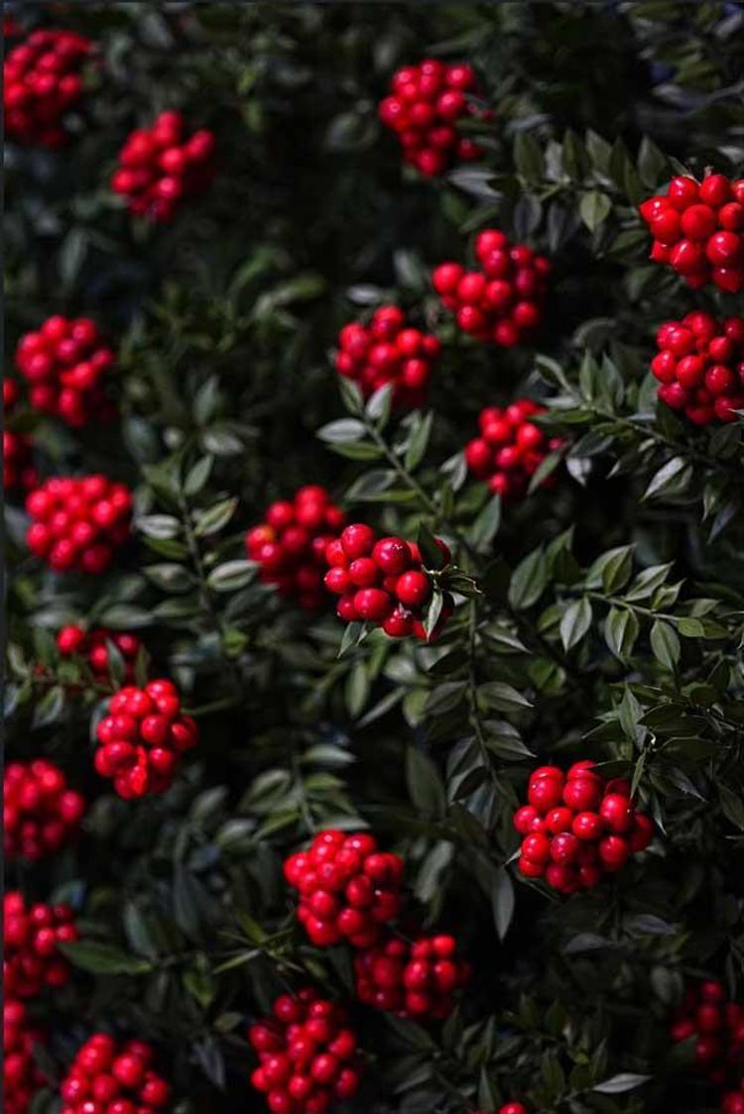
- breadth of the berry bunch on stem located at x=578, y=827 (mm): 37
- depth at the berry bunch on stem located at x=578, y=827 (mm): 587
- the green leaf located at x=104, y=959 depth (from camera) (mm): 683
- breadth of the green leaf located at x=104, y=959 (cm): 1.0
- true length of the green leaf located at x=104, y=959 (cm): 3.2
